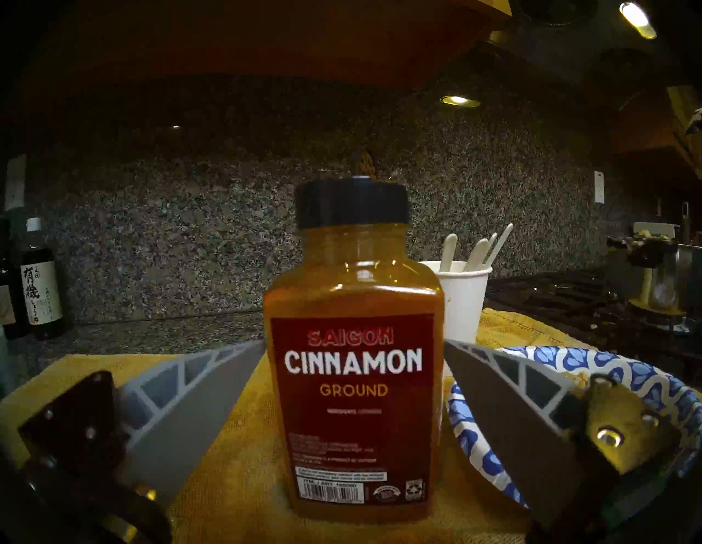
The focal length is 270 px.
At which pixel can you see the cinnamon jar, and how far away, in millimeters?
(353,379), 98 millimeters

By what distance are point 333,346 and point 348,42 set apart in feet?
1.603

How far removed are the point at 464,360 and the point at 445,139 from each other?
621 mm

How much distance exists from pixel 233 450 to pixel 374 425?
4.91 inches

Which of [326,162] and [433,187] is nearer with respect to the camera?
[326,162]

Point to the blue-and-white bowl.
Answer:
(607, 367)

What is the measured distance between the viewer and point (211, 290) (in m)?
0.482

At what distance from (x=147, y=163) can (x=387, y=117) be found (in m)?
0.474

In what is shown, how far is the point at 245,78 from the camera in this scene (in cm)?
44.7

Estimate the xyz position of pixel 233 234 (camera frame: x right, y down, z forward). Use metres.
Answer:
(-0.216, -0.070, 0.481)

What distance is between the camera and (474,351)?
91 millimetres

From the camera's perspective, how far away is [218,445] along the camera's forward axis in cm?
16.9

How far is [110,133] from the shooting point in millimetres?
386

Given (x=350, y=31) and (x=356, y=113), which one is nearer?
(x=350, y=31)

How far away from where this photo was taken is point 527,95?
0.642 meters

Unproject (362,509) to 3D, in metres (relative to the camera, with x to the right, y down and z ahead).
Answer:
(0.006, 0.112, 0.110)

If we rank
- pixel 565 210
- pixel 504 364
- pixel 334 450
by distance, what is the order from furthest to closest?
pixel 565 210, pixel 334 450, pixel 504 364

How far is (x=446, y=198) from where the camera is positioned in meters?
0.604

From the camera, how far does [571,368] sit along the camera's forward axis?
19.3 cm
